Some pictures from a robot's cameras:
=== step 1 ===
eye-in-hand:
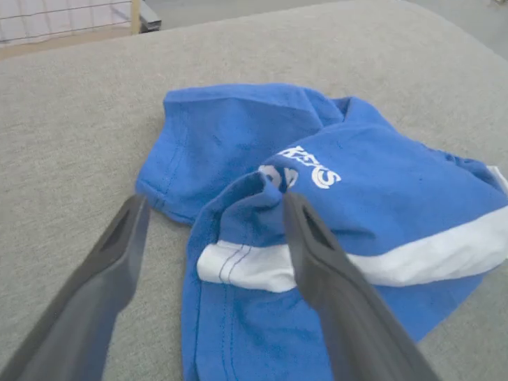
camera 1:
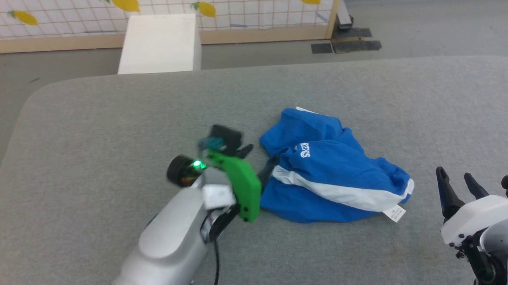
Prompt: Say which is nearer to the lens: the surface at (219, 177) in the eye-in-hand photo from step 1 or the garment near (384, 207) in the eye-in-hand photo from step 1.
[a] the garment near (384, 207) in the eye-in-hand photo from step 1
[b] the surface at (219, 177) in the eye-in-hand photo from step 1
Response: [a]

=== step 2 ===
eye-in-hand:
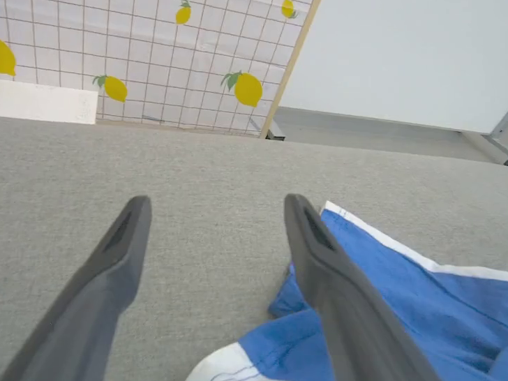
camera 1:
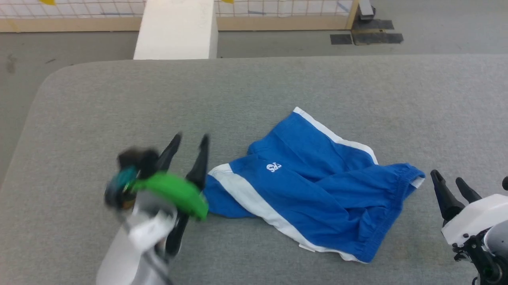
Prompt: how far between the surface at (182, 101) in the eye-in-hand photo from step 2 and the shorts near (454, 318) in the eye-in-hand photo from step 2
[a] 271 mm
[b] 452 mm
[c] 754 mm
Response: [c]

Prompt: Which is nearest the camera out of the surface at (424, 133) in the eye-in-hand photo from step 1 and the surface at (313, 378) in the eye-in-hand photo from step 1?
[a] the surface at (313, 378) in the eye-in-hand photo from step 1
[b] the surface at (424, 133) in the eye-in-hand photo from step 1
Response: [a]

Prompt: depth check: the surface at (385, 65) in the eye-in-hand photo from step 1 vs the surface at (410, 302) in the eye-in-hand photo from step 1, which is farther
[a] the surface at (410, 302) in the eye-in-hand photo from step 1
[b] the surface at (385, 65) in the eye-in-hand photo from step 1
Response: [b]

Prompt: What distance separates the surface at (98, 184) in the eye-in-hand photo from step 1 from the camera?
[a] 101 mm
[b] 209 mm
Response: [b]

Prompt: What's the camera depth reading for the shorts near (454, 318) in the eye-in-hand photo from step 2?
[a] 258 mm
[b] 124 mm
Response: [a]

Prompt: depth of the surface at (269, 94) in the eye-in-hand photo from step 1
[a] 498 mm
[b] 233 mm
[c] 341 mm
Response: [b]

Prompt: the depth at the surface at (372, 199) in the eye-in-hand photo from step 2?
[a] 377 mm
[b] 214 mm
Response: [a]

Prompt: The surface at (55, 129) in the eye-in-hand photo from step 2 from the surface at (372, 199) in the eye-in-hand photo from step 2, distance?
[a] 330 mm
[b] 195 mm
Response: [a]

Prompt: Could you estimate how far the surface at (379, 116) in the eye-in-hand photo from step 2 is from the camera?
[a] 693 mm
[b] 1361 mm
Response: [b]

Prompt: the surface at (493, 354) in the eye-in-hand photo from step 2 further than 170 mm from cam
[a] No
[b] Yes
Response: [b]

